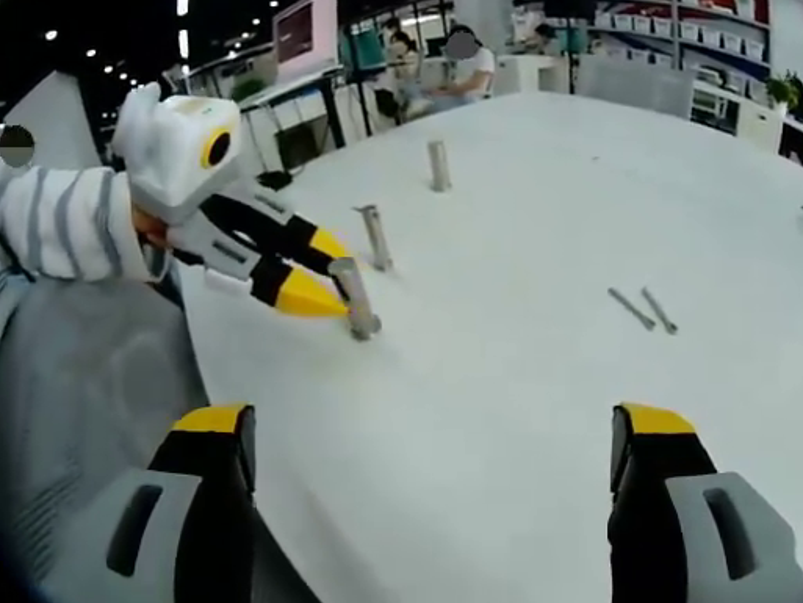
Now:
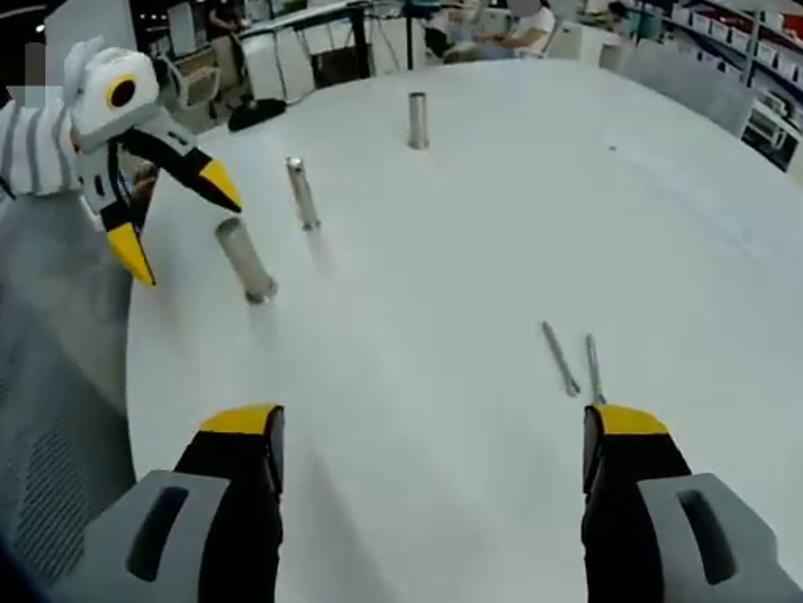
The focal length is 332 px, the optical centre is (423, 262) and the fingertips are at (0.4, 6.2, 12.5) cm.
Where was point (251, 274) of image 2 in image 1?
[360, 314]
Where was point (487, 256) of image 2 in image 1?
[545, 255]
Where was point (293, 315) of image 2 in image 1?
[407, 340]
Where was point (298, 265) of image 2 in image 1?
[390, 299]
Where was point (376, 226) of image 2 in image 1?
[443, 255]
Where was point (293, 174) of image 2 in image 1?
[369, 220]
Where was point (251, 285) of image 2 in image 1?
[358, 325]
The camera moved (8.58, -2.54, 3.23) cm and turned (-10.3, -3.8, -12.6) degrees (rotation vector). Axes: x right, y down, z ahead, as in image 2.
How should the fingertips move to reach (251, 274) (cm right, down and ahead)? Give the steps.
In image 1: (360, 314)
Lens distortion: too large to triangulate
Depth by eye ≈ 20.2 cm
Right of the camera ≈ -11.6 cm
Down from the camera ≈ 0.8 cm
Offset = (right, down, depth) - fingertips = (-11.6, 0.8, 20.2) - (0.4, 6.2, 12.5) = (-12.0, -5.4, 7.7) cm
Would closing now pinch that exact spot? no
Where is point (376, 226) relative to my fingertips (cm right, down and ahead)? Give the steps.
In image 1: (443, 255)
Lens distortion: small
With the camera's turn undone = (443, 255) rotated by (10.3, 3.8, 12.6) degrees = (473, 202)
Disparity in x = 473 - 376 = 97 px
Pixels from centre = 473 - 423 = 50 px
Depth = (focal length · move right - pixels from centre · move ahead) / disparity = (332 · 8.58 - 50 · 3.23) / 97 = (2848.56 - 161.5) / 97 = 2687.06 / 97 = 27.7 cm
Right of the camera = (x - centre x) · depth / focal length = (376 - 423) · 27.7 / 332 = -3.9 cm
Down from the camera = (y - centre y) · depth / focal length = (226 - 262) · 27.7 / 332 = -3.0 cm
Offset = (right, down, depth) - fingertips = (-3.9, -3.0, 27.7) - (0.4, 6.2, 12.5) = (-4.3, -9.2, 15.2) cm
Would closing now pinch that exact spot? no
